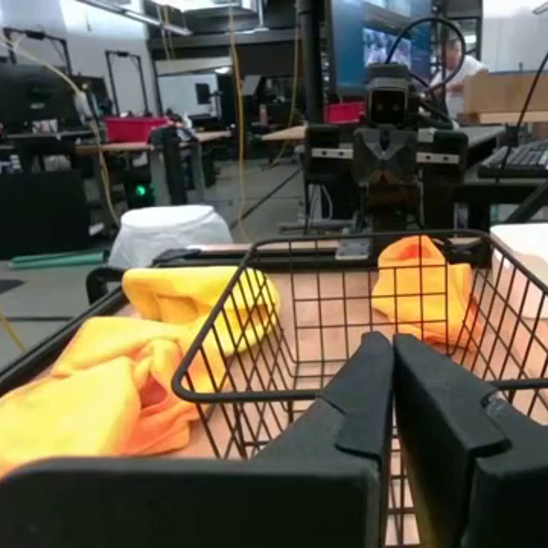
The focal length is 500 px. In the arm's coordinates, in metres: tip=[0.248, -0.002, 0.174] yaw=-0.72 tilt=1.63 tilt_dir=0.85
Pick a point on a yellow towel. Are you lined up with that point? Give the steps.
Yellow towel: pixel (104, 410)
Spot straight below the gripper: below the picture
Offset right in the picture ≈ -0.193 m
Offset up in the picture ≈ 0.210 m
Picture right, in the arm's axes = (cos(yaw), sin(yaw)) = (cos(-0.72), sin(-0.72)) = (0.752, -0.659)
Picture up, in the arm's axes = (-sin(yaw), cos(yaw)) = (0.659, 0.752)
Move = offset right * picture right + offset up * picture up = -0.193 * (0.752, -0.659) + 0.210 * (0.659, 0.752) = (-0.007, 0.285) m
Goal = tip + move = (0.248, -0.002) + (-0.007, 0.285) = (0.241, 0.283) m
Length of the move = sqrt((-0.007)^2 + 0.285^2) = 0.285 m
Lined up (within 0.02 m)? 0.285 >= 0.02, so no
